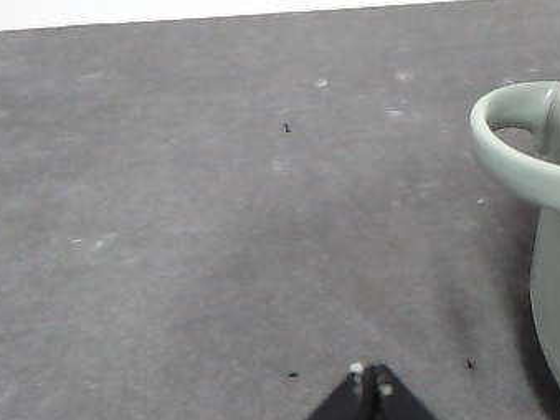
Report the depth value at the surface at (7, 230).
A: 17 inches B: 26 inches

A

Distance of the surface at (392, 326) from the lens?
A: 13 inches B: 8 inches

A

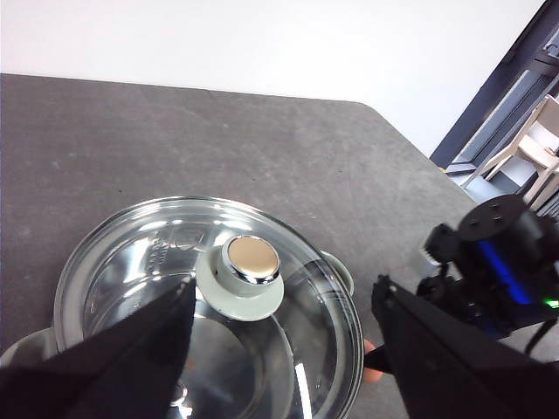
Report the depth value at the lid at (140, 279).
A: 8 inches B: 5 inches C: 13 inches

C

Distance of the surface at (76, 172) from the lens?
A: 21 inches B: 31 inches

A

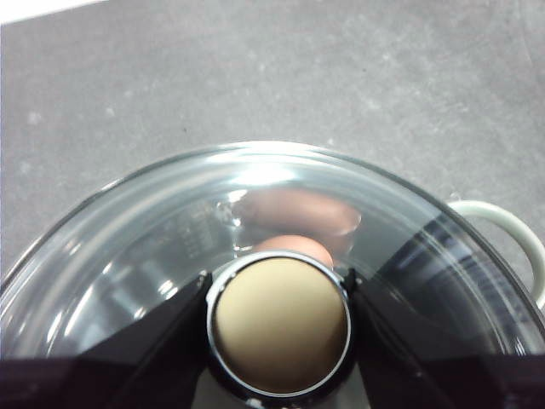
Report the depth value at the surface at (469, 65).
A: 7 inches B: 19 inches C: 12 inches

B

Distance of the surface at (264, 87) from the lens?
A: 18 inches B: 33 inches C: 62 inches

A

